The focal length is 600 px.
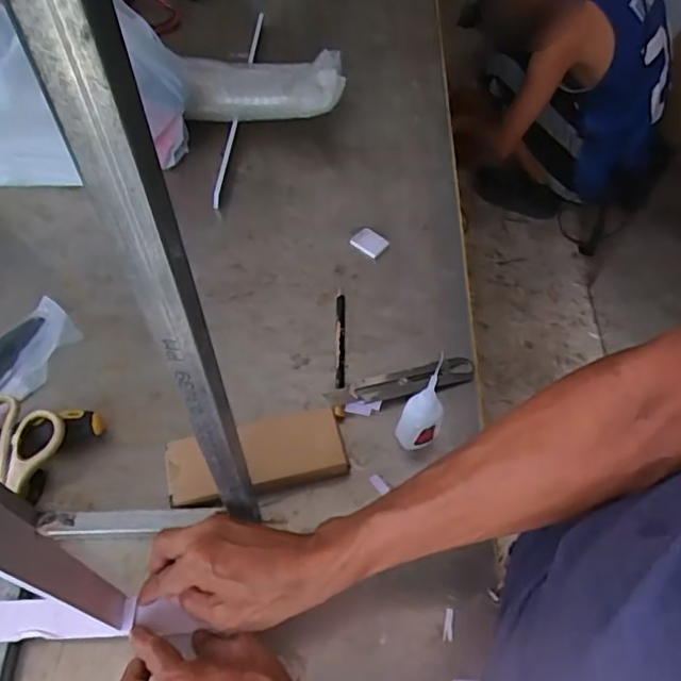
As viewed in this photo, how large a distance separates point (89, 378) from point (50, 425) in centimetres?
5.8

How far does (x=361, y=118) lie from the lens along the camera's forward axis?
2.628 ft

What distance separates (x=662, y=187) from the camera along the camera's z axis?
1606mm

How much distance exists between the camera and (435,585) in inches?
19.68

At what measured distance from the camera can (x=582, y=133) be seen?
150.0 cm

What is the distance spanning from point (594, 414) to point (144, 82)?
0.572 meters

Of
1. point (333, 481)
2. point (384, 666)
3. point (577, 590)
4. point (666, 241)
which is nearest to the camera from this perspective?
point (577, 590)

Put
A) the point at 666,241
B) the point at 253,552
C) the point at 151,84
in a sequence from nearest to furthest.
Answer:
the point at 253,552 → the point at 151,84 → the point at 666,241

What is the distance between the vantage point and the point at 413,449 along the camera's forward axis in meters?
0.567

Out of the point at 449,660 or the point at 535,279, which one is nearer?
the point at 449,660

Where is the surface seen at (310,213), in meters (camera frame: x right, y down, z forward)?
(-0.037, -0.156, 0.736)

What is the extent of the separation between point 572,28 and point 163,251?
1303 mm

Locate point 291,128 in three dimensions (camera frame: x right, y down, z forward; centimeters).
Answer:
(-6.5, -28.1, 79.2)

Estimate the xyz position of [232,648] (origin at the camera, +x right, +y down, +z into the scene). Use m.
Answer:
(-0.073, 0.207, 0.403)

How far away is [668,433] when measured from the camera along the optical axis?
1.115ft

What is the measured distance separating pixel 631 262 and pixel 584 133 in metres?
0.378

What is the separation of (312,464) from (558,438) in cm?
23.8

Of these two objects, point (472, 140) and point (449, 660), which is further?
point (472, 140)

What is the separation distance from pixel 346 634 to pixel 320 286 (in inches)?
13.94

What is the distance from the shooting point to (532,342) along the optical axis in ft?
5.085

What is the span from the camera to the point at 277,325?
64.7 cm

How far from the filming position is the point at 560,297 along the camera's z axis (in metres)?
1.626

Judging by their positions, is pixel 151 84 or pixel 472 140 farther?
pixel 472 140
